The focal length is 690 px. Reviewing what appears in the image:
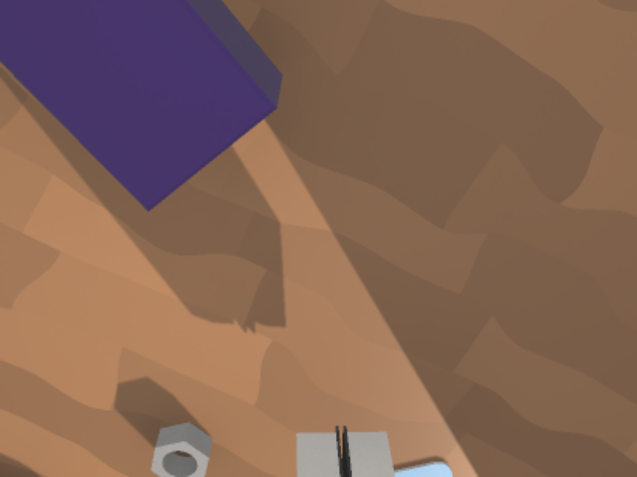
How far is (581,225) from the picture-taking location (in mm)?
143

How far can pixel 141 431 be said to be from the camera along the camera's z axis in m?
0.166

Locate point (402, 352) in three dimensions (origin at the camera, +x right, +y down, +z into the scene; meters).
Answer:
(0.019, 0.026, 0.156)

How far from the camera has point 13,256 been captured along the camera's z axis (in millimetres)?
145

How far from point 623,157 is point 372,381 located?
0.235 ft

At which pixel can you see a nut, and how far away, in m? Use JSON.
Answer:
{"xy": [179, 463], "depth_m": 0.167}

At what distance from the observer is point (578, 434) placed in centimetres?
16.7

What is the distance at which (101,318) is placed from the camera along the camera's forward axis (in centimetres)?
15.2

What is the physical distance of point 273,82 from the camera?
0.383ft

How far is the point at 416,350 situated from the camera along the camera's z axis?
0.512ft

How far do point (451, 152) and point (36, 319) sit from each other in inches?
3.81

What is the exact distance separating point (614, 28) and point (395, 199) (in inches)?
1.95

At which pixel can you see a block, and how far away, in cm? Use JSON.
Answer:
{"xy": [123, 62], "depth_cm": 10.3}

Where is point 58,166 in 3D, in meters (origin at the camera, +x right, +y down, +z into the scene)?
(-0.052, -0.014, 0.136)

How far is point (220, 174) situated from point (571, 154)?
68 millimetres

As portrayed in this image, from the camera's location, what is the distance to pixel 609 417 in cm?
16.5
